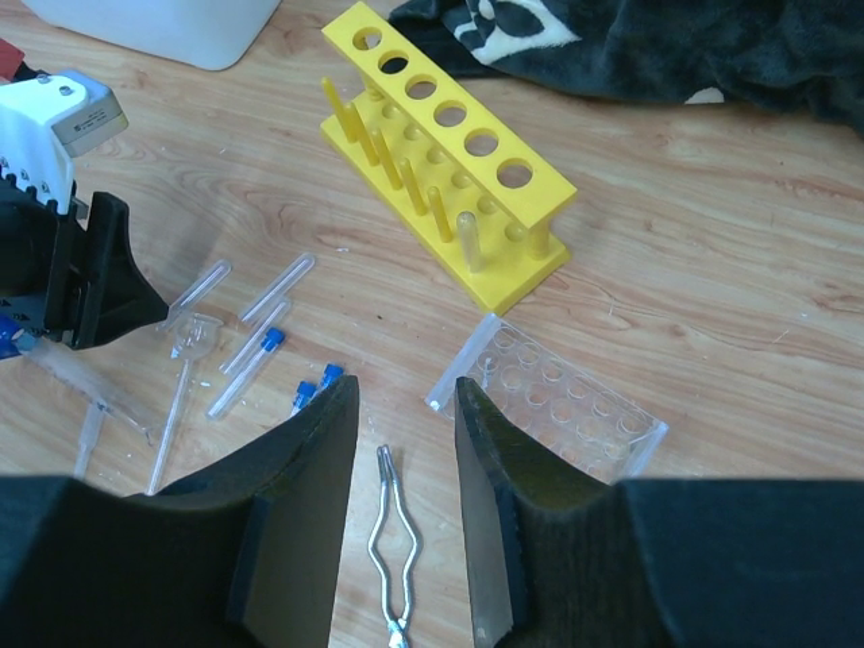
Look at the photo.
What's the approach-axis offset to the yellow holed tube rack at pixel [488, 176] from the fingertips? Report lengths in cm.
19.5 centimeters
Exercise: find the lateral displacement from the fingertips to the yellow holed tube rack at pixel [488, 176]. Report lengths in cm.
right by 4.3 centimeters
